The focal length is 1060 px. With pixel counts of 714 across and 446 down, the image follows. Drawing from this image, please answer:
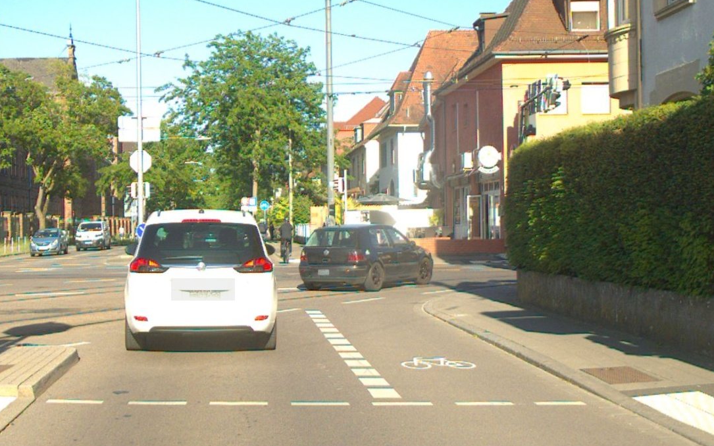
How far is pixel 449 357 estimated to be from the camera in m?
12.1

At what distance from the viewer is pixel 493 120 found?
143ft

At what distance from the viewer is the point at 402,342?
44.5 feet

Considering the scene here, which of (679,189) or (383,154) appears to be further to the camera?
(383,154)

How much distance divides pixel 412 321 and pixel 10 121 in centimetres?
6637

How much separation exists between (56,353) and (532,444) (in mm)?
5649

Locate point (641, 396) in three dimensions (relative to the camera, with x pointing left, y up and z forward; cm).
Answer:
(-243, -142, 936)

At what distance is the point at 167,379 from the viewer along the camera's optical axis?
10160 millimetres

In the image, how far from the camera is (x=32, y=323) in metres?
15.8

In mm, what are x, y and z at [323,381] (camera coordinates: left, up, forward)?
(326, -1456, 10265)

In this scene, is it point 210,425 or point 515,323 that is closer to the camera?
point 210,425

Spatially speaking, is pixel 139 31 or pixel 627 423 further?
pixel 139 31

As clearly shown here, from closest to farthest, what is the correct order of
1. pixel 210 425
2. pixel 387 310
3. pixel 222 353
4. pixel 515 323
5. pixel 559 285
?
pixel 210 425 → pixel 222 353 → pixel 515 323 → pixel 559 285 → pixel 387 310

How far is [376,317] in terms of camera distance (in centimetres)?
1682

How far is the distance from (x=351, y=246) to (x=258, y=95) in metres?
56.3

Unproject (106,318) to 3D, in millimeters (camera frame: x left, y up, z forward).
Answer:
(3988, -1446, 16685)

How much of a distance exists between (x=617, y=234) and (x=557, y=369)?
3.04m

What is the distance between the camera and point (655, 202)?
1244 centimetres

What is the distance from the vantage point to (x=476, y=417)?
848cm

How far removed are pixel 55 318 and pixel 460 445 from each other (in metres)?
10.8

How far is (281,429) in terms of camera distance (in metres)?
7.93

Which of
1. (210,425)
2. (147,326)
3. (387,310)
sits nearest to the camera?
(210,425)

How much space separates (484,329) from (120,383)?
6077mm
